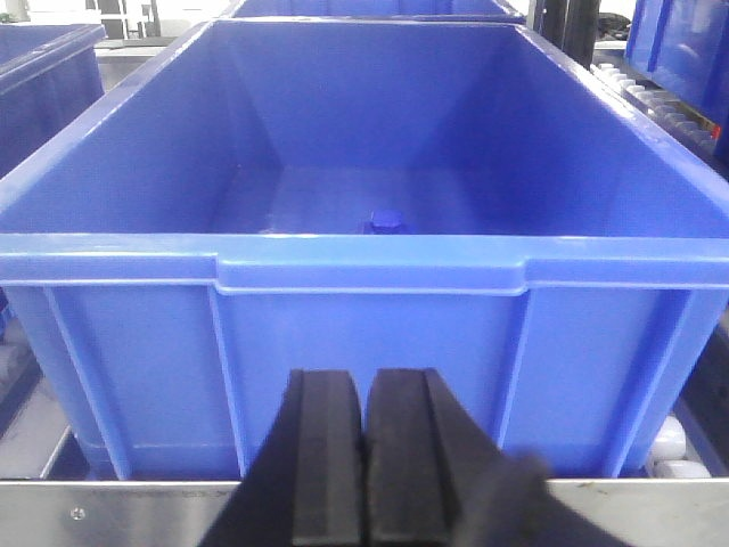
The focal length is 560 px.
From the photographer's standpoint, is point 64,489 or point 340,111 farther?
point 340,111

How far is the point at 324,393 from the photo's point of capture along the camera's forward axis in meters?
0.100

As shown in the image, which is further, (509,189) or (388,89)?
(388,89)

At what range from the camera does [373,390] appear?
0.329 feet

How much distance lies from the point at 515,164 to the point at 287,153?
0.267m

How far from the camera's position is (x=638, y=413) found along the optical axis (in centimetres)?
27.8

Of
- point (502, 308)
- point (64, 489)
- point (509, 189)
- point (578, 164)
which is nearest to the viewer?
point (502, 308)

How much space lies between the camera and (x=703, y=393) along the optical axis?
0.413 metres

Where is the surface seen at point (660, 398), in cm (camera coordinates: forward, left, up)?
(27.9, -14.4, -7.0)

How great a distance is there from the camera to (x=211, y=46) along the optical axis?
58.7cm

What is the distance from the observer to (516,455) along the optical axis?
0.994 ft

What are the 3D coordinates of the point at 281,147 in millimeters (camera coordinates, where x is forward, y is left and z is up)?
(673, 100, 128)

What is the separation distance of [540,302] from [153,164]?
30.6cm

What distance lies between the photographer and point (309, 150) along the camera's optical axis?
675mm

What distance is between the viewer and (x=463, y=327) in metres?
0.247

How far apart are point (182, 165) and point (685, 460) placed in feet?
1.408

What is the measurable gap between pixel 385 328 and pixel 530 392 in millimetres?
83

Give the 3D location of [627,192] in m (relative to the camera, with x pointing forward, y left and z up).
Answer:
(0.347, -0.159, 0.038)

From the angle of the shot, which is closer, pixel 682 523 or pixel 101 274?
pixel 101 274

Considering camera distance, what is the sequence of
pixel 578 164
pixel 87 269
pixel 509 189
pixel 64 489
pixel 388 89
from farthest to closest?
pixel 388 89 → pixel 509 189 → pixel 578 164 → pixel 64 489 → pixel 87 269

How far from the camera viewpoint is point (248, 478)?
8.0 cm

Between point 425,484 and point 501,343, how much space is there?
0.183 m

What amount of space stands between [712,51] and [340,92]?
56.0cm
